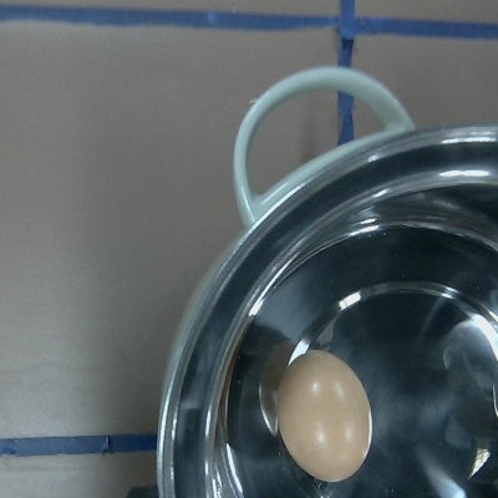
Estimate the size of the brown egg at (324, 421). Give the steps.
Physical size ≈ 6.1 cm
Endpoints: (324, 351), (324, 479)
Apparent size = 479 − 351 = 128 px
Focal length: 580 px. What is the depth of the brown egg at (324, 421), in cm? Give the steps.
Depth = focal length × physical size ÷ apparent size = 580 × 6.1 ÷ 128 = 27.6 cm
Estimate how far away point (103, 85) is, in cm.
32.6
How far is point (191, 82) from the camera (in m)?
0.331
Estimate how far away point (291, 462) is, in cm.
29.3
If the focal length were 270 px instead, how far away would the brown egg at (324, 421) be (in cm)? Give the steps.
Depth = focal length × physical size ÷ apparent size = 270 × 6.1 ÷ 128 = 12.9 cm
